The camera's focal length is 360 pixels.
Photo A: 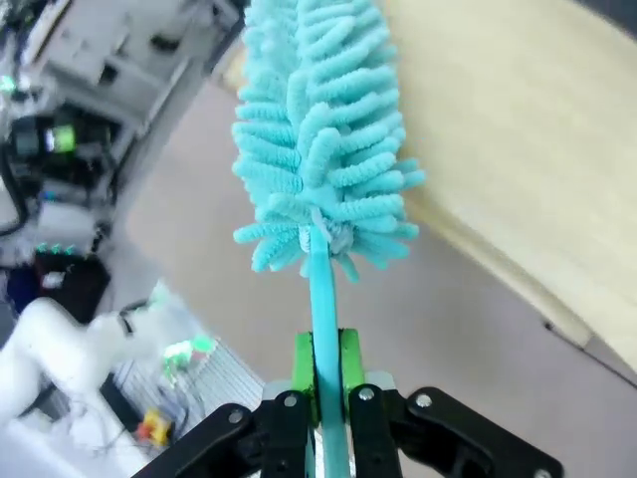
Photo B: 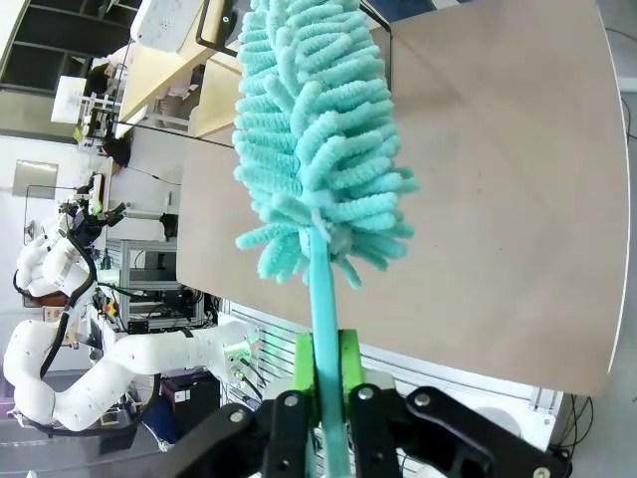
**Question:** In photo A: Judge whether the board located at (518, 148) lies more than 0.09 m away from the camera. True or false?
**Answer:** true

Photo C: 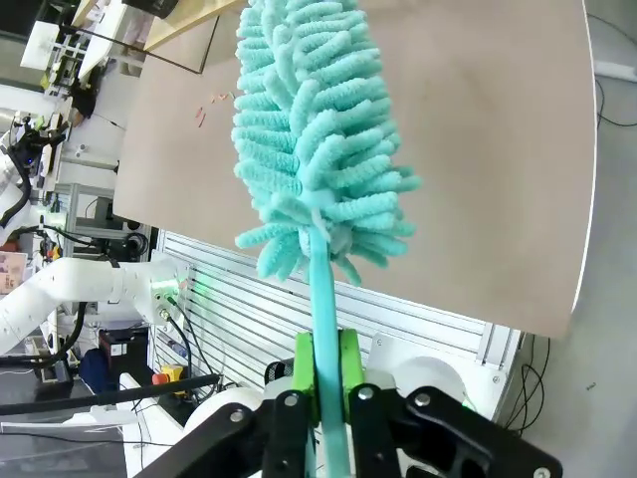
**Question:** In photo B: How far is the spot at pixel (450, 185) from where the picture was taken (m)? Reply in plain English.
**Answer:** Maybe 0.51 m.

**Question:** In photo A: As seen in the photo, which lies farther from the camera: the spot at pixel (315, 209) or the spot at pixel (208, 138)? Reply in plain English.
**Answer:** I'd go with the spot at pixel (208, 138).

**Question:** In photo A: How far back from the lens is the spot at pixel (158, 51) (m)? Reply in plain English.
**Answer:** About 2.17 m from the camera.

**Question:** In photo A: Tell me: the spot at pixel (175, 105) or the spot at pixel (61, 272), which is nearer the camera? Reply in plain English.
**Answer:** The spot at pixel (61, 272), by the look of it.

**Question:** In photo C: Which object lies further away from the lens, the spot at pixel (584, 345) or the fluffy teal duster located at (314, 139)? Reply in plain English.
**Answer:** That's the spot at pixel (584, 345).

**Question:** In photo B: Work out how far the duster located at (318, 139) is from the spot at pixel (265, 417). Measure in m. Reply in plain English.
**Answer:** Best guess: 0.10 m.

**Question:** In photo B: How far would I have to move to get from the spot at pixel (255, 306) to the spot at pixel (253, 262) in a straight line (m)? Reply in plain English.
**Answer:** It's about 0.10 m.

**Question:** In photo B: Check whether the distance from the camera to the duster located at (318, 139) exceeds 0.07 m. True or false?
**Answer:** true

